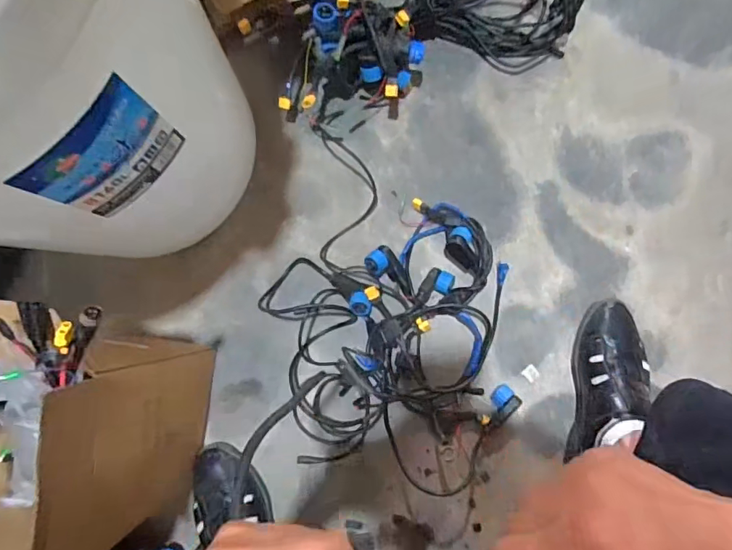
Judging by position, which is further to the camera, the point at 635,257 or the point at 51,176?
the point at 635,257

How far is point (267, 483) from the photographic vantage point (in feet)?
2.35

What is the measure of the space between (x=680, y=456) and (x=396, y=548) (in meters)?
0.41

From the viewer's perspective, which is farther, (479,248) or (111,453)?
(479,248)

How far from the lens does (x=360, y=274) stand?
0.69 metres

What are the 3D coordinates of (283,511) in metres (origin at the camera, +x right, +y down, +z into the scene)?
(-0.118, 0.345, 0.695)

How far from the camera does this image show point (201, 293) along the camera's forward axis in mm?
728

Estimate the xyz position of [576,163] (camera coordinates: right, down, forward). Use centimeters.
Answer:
(32.3, -16.9, 71.1)

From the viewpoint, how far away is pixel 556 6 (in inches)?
27.00

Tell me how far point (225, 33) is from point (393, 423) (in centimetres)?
61.5

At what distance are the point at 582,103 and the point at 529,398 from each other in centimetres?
45.9

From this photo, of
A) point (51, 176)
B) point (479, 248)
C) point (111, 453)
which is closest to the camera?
point (51, 176)

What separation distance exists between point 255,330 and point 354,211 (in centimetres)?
23.3

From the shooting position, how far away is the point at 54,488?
0.39 m

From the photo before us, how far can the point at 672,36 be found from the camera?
0.72 meters

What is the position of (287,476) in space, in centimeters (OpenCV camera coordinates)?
(-11.4, 30.0, 70.9)

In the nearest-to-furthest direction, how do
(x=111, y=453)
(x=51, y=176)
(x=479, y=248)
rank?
(x=51, y=176) < (x=111, y=453) < (x=479, y=248)

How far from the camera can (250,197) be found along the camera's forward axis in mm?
730

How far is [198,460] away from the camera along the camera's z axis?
26.84 inches

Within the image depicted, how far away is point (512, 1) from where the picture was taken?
70.5cm

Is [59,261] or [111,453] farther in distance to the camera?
[59,261]

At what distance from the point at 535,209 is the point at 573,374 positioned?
250mm

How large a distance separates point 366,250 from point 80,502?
17.67 inches
